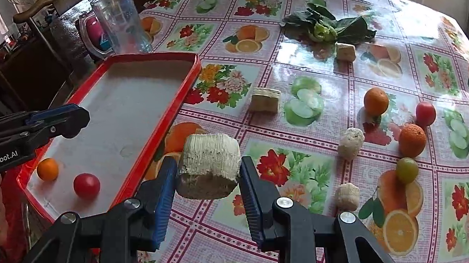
After a horizontal flip of the picture, would the beige chunk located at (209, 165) sit further to the left or right than the red tomato-like fruit located at (85, 184)?
Answer:
left
Is the red tomato-like fruit located at (85, 184) the wrong answer to 'which is more to the left in this image, the red tomato-like fruit located at (85, 184) or the beige chunk?'
Answer:
no
